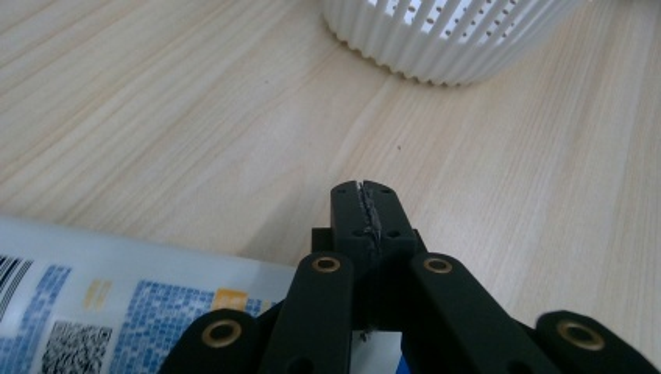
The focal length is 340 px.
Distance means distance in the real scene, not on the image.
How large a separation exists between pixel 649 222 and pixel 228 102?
20.1 cm

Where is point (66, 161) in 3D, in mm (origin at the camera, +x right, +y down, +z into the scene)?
(-97, -10, 123)

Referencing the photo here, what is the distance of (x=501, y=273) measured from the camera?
0.446ft

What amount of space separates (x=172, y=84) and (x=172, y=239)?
6.7 cm

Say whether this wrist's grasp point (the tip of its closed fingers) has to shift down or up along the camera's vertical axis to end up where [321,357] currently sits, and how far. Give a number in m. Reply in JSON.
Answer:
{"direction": "down", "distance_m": 0.017}

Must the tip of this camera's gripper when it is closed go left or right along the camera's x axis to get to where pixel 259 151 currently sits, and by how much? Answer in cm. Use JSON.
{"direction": "left", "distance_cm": 3.8}

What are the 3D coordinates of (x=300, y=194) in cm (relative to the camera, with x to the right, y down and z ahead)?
(-1.2, 0.3, 13.4)

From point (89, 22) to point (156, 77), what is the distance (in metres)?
0.041

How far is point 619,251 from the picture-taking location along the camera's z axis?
0.490 feet

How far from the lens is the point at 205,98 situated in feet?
0.467

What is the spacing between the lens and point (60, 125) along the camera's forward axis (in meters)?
0.128

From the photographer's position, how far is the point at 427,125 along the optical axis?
15.7 cm

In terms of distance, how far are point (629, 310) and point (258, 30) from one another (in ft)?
0.668

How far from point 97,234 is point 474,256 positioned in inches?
5.37

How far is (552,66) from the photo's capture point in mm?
187

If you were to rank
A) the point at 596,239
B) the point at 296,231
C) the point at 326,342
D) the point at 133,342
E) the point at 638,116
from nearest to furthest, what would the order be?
1. the point at 326,342
2. the point at 133,342
3. the point at 296,231
4. the point at 596,239
5. the point at 638,116

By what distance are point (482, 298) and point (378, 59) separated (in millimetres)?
126

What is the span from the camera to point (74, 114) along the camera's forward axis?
130mm

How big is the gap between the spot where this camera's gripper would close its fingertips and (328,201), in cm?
2.4

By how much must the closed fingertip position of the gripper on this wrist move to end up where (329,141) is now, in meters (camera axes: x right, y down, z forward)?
(-0.010, -0.027, 0.032)

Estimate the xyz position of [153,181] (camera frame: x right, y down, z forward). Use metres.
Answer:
(-0.066, -0.002, 0.126)

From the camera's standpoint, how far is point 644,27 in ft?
0.705

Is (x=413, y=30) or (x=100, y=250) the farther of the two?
(x=413, y=30)

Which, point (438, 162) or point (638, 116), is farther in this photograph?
point (638, 116)

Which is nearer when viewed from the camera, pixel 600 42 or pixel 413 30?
pixel 413 30

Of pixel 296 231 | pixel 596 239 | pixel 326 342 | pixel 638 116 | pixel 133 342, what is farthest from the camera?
pixel 638 116

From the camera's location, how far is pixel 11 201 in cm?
11.5
